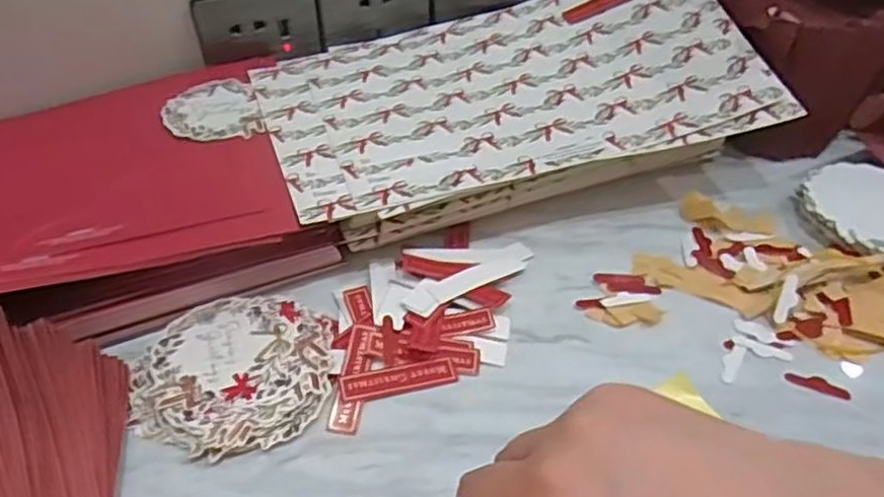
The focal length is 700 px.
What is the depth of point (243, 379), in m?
0.344
